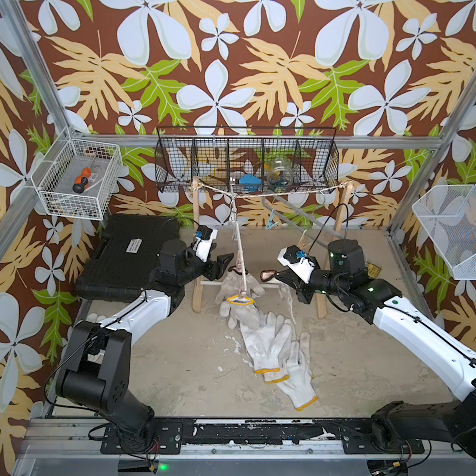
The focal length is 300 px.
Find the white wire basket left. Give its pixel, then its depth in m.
(78, 177), 0.815 m
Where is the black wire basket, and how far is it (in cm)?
(230, 158), 99.3 cm
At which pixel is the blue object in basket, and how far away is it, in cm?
(249, 182), 95.9 cm
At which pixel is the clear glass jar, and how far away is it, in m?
(281, 176), 0.995 m
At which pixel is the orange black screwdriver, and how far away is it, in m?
(81, 182), 0.812 m
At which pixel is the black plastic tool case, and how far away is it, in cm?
(116, 268), 101.0 cm
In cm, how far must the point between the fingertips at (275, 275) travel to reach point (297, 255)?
13.7
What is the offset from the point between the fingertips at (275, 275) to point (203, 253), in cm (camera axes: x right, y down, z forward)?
-18.7, -5.9, 0.7
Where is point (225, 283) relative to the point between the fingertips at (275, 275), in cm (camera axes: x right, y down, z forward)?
-13.7, 3.4, 14.3
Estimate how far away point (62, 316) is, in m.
0.93
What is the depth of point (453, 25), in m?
0.73
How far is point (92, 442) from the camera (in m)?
0.74
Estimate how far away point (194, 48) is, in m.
0.76
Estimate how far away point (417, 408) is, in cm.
58.3
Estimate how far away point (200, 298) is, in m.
1.01
